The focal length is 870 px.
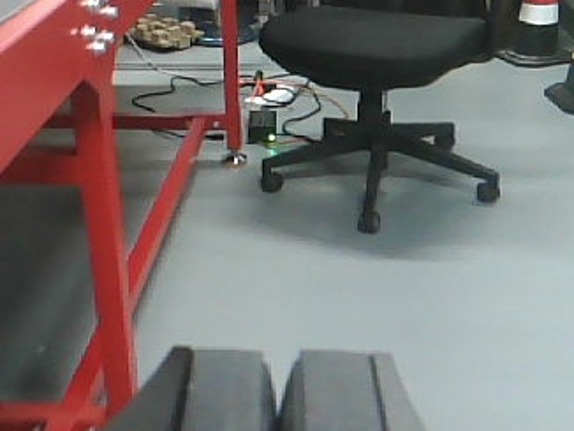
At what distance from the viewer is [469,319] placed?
1769mm

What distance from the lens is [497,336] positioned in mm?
1714

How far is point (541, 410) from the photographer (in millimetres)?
1505

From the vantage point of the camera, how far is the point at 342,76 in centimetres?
201.2

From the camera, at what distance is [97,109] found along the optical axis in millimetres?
1036

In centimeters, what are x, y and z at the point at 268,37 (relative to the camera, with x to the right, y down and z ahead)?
(-4.5, -43.1, 211.5)

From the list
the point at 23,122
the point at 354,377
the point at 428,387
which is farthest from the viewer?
the point at 428,387

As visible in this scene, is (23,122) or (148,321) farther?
(148,321)

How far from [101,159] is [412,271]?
3.403ft

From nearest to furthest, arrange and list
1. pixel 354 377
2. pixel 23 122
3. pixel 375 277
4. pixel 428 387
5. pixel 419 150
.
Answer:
pixel 354 377 < pixel 23 122 < pixel 428 387 < pixel 375 277 < pixel 419 150

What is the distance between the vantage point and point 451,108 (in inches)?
117.15

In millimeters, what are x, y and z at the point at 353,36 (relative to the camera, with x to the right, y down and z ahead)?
(153, -418, 2036)

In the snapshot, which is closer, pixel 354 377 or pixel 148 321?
pixel 354 377

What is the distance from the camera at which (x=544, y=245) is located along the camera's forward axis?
2.06 meters

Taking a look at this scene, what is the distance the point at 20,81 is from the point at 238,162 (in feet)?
5.74

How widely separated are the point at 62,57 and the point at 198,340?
943 millimetres

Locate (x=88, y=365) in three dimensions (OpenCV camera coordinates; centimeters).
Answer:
(-31.8, 24.1, 138.9)

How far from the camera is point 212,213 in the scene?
2240mm

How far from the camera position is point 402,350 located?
1.68 meters

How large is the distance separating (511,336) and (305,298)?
1.391 ft

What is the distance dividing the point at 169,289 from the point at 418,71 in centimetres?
72.6

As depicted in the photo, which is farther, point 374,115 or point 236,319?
point 374,115

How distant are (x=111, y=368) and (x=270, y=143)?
1483mm
